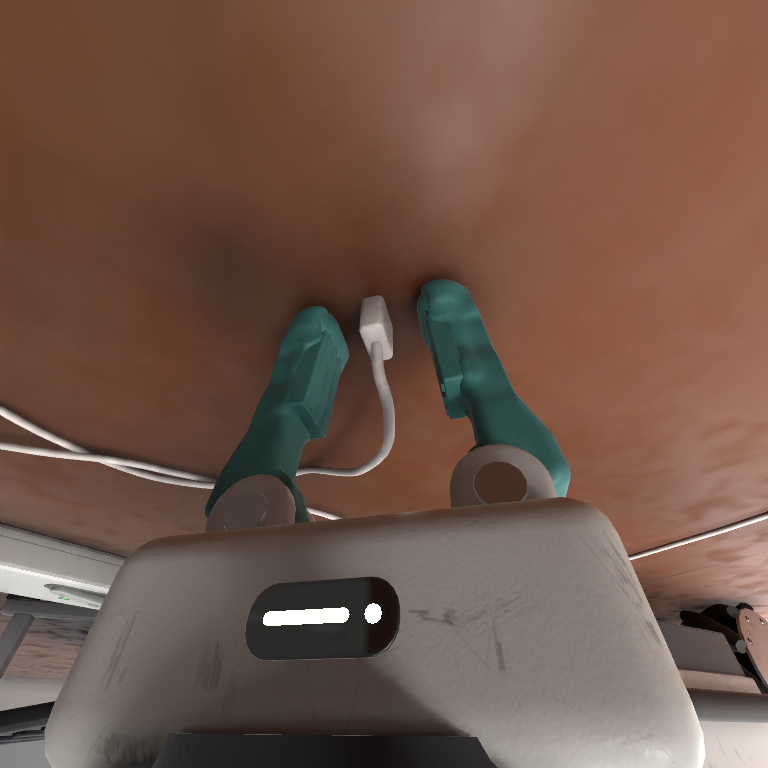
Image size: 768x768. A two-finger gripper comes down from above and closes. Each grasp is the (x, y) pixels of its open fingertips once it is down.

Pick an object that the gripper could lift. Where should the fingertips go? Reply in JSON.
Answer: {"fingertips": [[338, 421], [398, 434]]}

